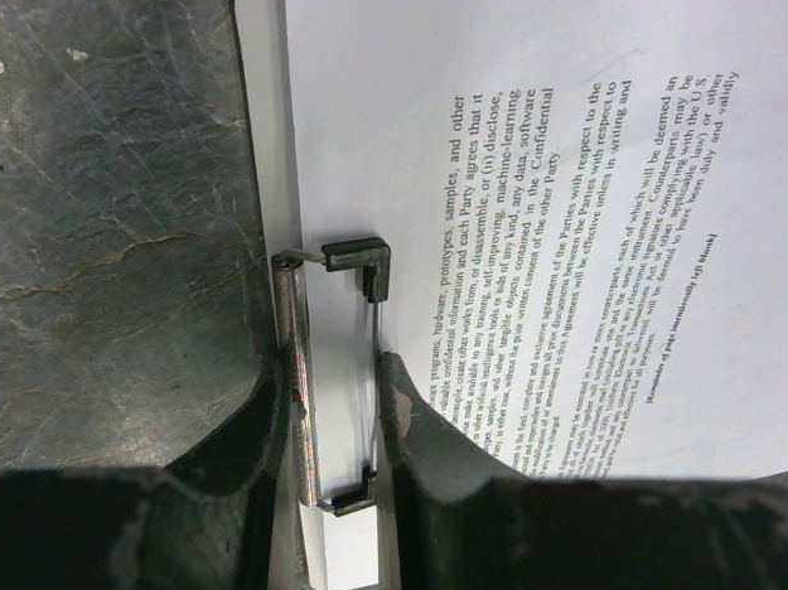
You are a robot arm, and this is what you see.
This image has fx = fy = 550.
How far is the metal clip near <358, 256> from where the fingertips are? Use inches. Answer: 1.4
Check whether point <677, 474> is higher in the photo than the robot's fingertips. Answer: no
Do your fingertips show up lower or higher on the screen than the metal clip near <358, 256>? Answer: lower
